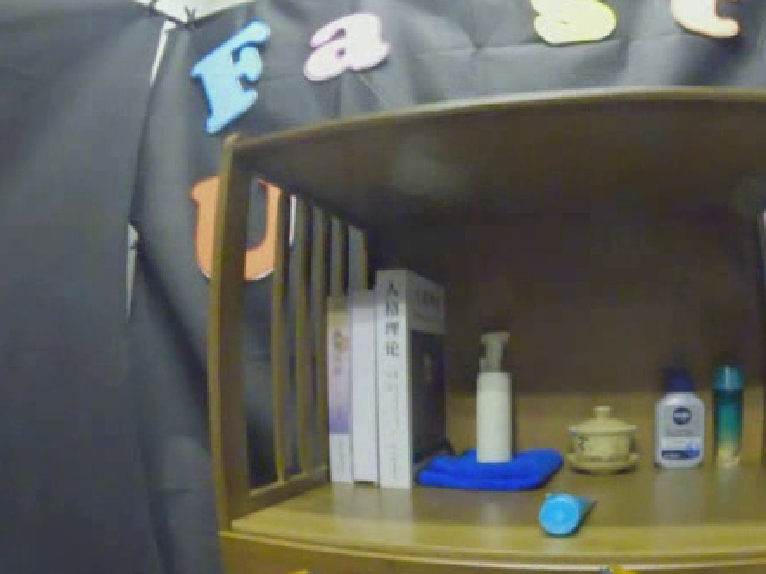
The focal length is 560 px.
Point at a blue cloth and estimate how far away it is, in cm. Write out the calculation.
Position in the image: (455, 474)
Endpoints: (419, 473), (557, 469)
Size in the image = sqrt((557 - 419)**2 + (473 - 469)**2) = 138 px
True size ~ 15.3 cm
Distance = focal length * true size / size in the image = 560 * 15.3 / 138 = 62.1 cm
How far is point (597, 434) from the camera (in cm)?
62.1
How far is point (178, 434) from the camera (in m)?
1.14
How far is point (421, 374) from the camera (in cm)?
63.3
